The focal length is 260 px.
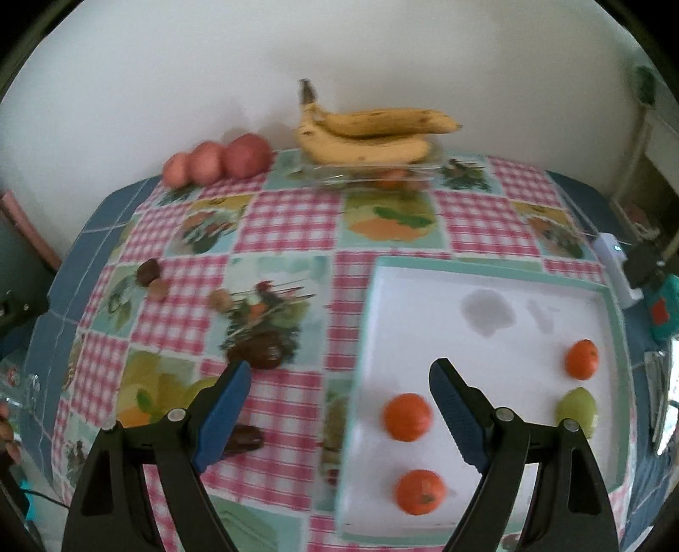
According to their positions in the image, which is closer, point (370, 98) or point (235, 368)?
point (235, 368)

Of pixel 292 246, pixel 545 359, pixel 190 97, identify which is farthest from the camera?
pixel 190 97

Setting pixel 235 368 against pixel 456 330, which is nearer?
pixel 235 368

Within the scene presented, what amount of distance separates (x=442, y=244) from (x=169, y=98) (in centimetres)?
54.7

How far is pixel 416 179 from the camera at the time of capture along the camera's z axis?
27.7cm

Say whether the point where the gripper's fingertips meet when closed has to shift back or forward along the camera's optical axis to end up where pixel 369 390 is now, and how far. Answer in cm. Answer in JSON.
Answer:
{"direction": "forward", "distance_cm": 6.6}

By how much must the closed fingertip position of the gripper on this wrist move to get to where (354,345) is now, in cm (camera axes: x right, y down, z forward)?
(1.3, 0.9, 9.1)

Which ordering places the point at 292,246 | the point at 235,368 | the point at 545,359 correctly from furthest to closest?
the point at 292,246 → the point at 545,359 → the point at 235,368

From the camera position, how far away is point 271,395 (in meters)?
0.203

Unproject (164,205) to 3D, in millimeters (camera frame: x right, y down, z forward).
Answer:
(-313, -155, 374)

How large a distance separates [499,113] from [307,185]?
0.351 metres

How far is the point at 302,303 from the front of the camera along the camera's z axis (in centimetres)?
24.6

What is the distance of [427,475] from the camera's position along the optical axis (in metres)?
0.139

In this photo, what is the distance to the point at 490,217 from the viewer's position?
279 mm

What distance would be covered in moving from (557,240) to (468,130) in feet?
0.771

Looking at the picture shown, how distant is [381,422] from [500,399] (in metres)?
0.104

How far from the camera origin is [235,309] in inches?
9.83

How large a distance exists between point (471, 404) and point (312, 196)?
313 mm

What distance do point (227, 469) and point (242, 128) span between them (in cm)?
50.8

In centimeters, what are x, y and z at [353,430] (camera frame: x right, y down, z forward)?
(1.0, 9.6, 16.3)

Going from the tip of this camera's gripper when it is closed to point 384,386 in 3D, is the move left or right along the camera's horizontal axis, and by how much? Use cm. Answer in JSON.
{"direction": "right", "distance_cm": 3.6}

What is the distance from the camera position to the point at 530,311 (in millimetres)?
210

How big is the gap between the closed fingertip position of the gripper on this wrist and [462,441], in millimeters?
73

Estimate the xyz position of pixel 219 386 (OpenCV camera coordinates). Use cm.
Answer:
(-4.4, 3.5, 8.5)

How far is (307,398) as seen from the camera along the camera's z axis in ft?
0.653

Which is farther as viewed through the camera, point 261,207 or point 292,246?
point 261,207

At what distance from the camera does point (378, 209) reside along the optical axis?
299mm
